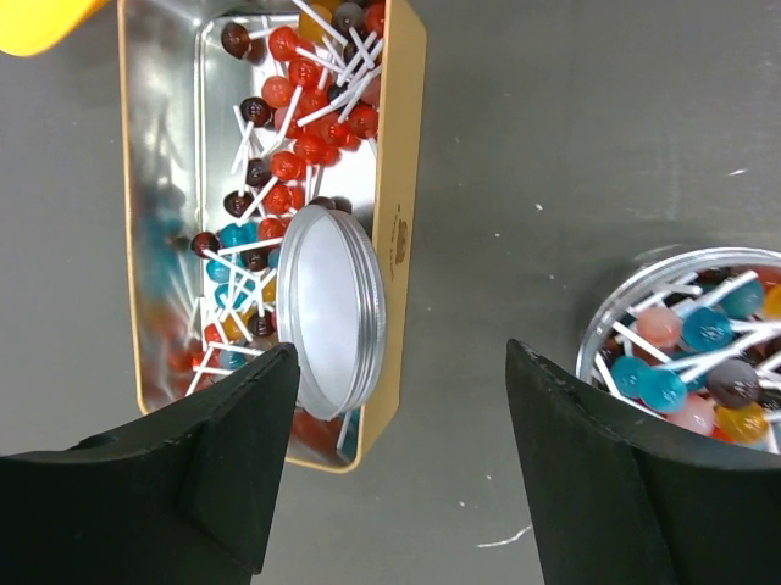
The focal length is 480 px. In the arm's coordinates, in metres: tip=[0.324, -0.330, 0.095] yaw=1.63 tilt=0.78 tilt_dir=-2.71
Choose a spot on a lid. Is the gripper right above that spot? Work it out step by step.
Lid: at (330, 280)
Going straight down, the gripper lands at: (457, 310)
Offset right in the picture ≈ -0.056 m
Offset up in the picture ≈ 0.014 m
Picture right, in the arm's axes = (cos(yaw), sin(yaw)) = (cos(1.63), sin(1.63)) = (-0.059, 0.998)
Picture up, in the arm's axes = (-sin(yaw), cos(yaw)) = (-0.998, -0.059)
Move = offset right · picture right + offset up · picture up = -0.056 · (-0.059, 0.998) + 0.014 · (-0.998, -0.059) = (-0.011, -0.057) m
New position = tip + move = (0.324, -0.330) + (-0.011, -0.057) = (0.313, -0.387) m
Distance to move = √((-0.011)² + (-0.057)²) = 0.058 m
Lined up (within 0.02 m)? 0.058 ≥ 0.02, so no
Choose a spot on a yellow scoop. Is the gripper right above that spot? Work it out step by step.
Yellow scoop: at (31, 29)
Going straight down, the gripper lands at: (457, 310)
Offset right in the picture ≈ -0.175 m
Offset up in the picture ≈ 0.126 m
Picture right, in the arm's axes = (cos(yaw), sin(yaw)) = (cos(1.63), sin(1.63)) = (-0.059, 0.998)
Picture up, in the arm's axes = (-sin(yaw), cos(yaw)) = (-0.998, -0.059)
Move = offset right · picture right + offset up · picture up = -0.175 · (-0.059, 0.998) + 0.126 · (-0.998, -0.059) = (-0.115, -0.182) m
New position = tip + move = (0.324, -0.330) + (-0.115, -0.182) = (0.209, -0.512) m
Distance to move = √((-0.115)² + (-0.182)²) = 0.215 m
Lined up (within 0.02 m)? 0.215 ≥ 0.02, so no
